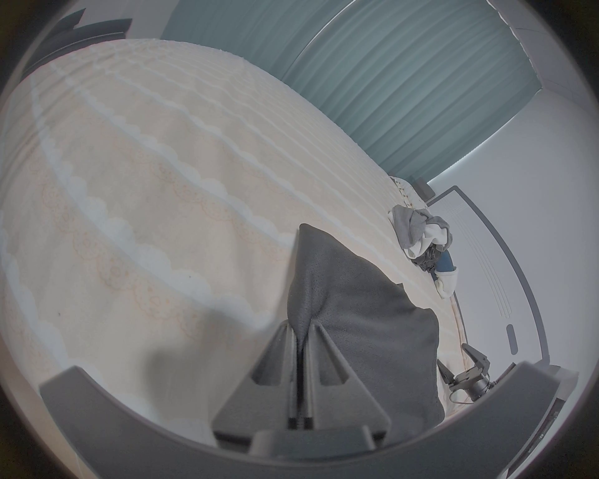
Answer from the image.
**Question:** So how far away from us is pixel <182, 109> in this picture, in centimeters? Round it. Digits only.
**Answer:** 14

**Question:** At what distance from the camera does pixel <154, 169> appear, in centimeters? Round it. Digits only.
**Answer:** 10

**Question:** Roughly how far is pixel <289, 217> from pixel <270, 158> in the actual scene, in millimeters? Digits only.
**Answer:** 98

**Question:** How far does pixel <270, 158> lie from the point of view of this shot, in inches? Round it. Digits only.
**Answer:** 8

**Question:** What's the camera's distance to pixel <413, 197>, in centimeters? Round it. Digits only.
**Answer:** 93

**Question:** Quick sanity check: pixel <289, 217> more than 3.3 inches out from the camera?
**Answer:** yes

